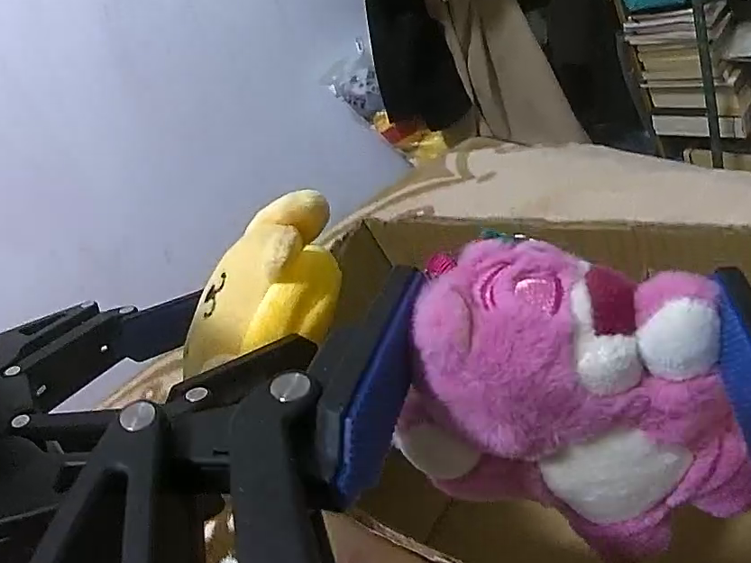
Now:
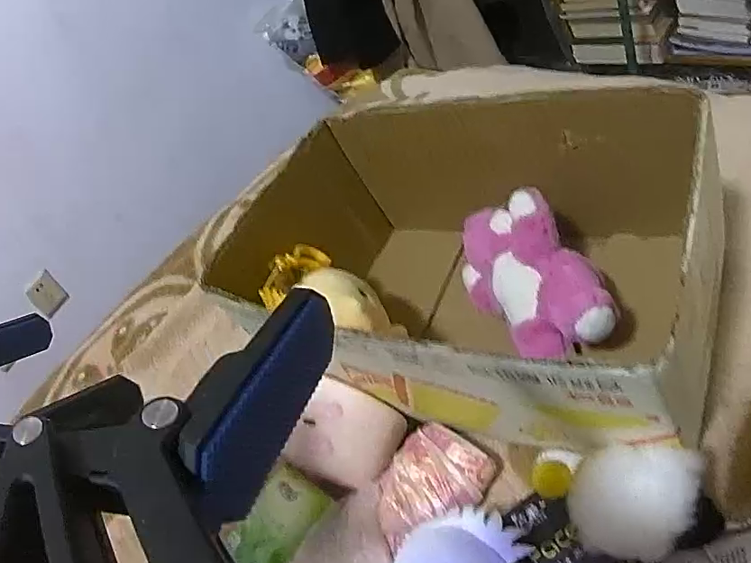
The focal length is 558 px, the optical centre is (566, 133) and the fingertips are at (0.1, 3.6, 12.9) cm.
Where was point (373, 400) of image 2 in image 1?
[402, 551]
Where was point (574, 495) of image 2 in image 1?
out of view
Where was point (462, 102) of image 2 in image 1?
[524, 222]
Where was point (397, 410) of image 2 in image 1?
[429, 562]
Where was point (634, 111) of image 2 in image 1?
[735, 251]
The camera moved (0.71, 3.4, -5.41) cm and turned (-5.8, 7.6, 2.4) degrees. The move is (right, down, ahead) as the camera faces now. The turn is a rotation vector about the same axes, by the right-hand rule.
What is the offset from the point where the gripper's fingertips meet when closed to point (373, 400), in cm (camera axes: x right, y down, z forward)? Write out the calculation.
Match in image 1: (402, 551)
Lens distortion: too large to triangulate
Depth ≈ 25.2 cm
Right of the camera ≈ -9.9 cm
Down from the camera ≈ 13.8 cm
Offset = (right, down, depth) - fingertips = (-9.9, 13.8, 25.2) - (0.1, 3.6, 12.9) = (-10.0, 10.2, 12.3) cm
Between the fingers? no
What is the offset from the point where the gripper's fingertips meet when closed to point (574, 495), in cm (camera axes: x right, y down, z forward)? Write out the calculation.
Match in image 1: out of view, so can't triangulate
Depth ≈ 18.5 cm
Right of the camera ≈ 0.3 cm
Down from the camera ≈ 14.2 cm
Offset = (right, down, depth) - fingertips = (0.3, 14.2, 18.5) - (0.1, 3.6, 12.9) = (0.2, 10.6, 5.6) cm
Between the fingers? no
